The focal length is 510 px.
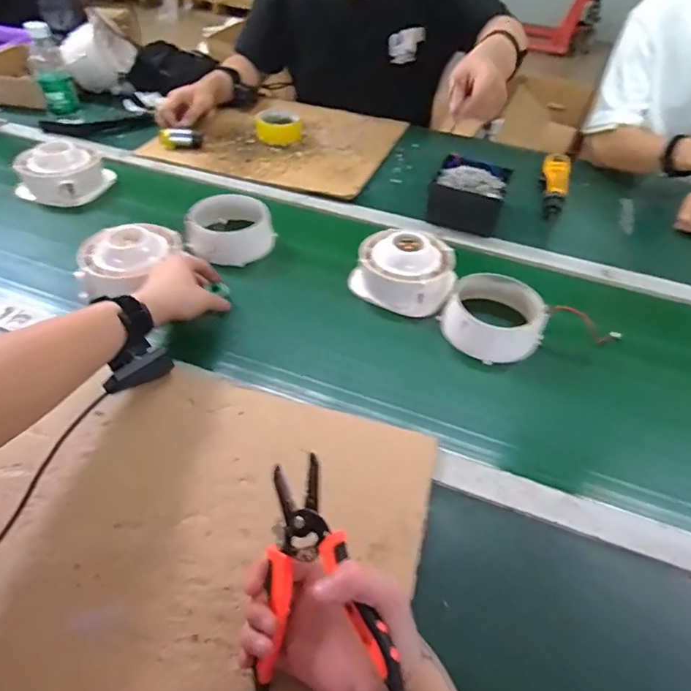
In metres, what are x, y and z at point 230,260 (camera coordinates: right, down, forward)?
(-0.168, -0.125, 0.745)

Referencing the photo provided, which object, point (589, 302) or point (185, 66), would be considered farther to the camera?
point (185, 66)

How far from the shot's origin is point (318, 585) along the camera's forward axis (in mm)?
326

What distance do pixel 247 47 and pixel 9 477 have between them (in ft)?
3.431

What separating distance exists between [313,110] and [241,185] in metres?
0.415

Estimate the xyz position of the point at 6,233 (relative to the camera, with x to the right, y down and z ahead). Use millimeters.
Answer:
(-512, -170, 771)

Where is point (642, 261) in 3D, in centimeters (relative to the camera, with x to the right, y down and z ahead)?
(51.0, -14.5, 85.9)

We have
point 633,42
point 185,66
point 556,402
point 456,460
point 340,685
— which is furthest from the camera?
point 185,66

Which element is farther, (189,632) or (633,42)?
(633,42)

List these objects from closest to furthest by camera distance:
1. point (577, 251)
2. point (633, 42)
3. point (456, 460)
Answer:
1. point (456, 460)
2. point (577, 251)
3. point (633, 42)

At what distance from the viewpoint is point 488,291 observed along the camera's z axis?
701 mm

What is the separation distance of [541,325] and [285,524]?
419 millimetres

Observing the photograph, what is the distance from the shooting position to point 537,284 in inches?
29.21

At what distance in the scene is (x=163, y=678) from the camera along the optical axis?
373mm

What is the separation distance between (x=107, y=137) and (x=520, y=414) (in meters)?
0.947

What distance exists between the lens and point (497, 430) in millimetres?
614

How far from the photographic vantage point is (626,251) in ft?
2.843

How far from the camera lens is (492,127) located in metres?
1.643

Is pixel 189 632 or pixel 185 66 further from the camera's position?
pixel 185 66

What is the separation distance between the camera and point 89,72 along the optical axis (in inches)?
41.53

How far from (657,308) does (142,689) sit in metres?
0.762

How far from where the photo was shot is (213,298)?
0.625 metres

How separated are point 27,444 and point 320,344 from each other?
0.354 meters
